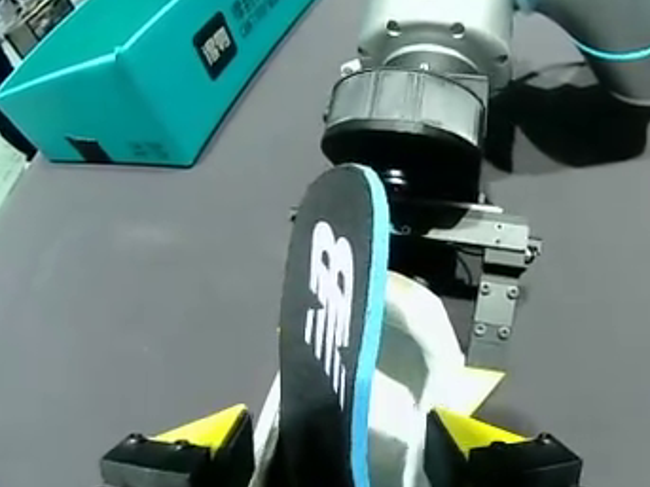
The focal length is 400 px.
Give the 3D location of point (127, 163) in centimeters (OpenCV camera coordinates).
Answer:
(-22.4, -9.2, 41.1)

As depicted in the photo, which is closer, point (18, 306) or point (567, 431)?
point (567, 431)

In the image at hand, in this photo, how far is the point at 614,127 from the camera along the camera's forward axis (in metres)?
0.291

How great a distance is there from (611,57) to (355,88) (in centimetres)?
19.4

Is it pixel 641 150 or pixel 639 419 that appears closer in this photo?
pixel 639 419

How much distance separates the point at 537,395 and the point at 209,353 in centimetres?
22.2

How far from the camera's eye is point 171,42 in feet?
1.003

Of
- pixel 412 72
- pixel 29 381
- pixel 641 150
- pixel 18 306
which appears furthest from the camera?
pixel 18 306

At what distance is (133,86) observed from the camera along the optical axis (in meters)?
0.289

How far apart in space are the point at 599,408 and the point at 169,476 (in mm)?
240

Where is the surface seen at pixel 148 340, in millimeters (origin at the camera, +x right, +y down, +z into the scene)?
(-140, 74, 290)

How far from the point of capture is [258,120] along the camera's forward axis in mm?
389

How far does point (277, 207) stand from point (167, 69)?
16.2 centimetres

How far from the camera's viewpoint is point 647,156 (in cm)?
26.8

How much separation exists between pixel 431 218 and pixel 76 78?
1.068 ft

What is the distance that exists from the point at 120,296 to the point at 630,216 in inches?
16.83

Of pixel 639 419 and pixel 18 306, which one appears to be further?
pixel 18 306

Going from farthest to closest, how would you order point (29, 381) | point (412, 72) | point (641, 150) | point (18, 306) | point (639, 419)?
point (18, 306) > point (29, 381) > point (641, 150) > point (639, 419) > point (412, 72)

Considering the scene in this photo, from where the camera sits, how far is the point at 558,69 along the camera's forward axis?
1.126 ft

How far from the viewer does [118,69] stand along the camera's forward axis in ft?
0.890

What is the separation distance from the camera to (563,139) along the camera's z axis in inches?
11.66

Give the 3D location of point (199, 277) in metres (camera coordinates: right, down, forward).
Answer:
(-0.099, 0.026, 0.307)

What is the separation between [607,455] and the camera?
0.565 feet
